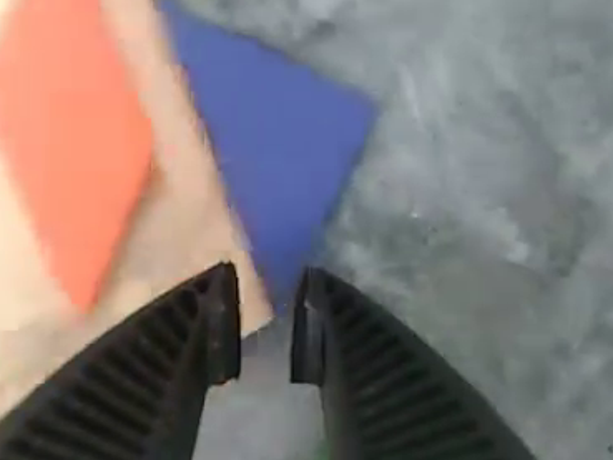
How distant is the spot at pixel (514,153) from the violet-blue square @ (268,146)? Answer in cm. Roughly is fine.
~6 centimetres

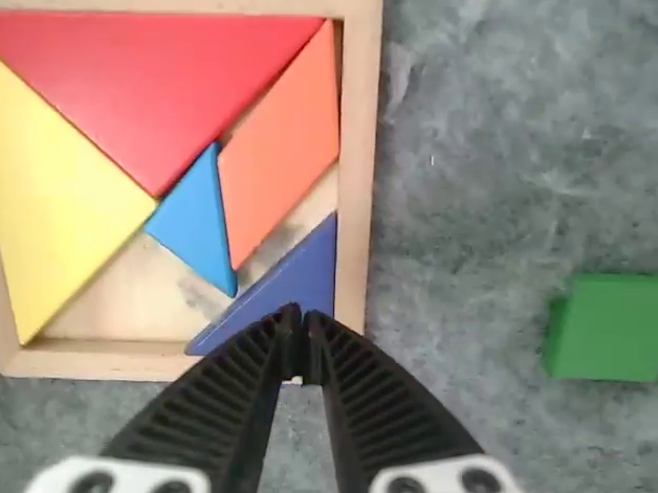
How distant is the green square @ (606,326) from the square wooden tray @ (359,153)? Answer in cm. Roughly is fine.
~10 centimetres

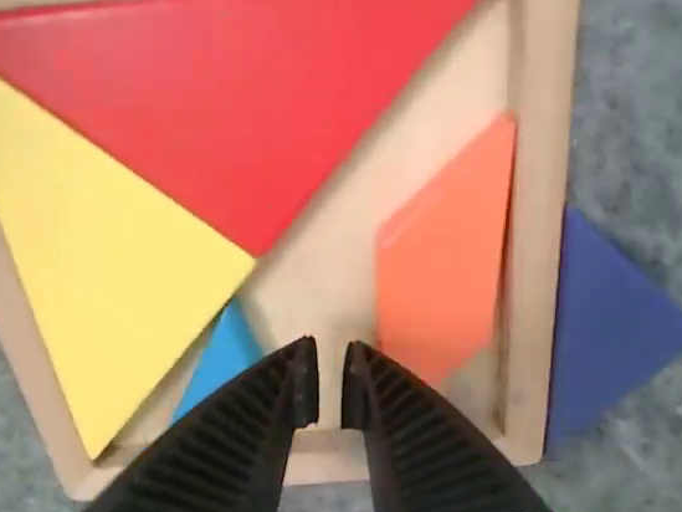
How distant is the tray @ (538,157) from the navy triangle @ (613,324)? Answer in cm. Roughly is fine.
~5 centimetres

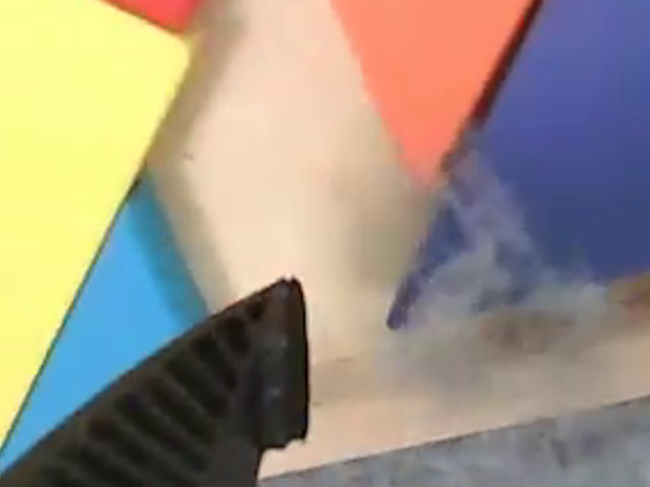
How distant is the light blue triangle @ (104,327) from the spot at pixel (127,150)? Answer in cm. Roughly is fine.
~3 centimetres

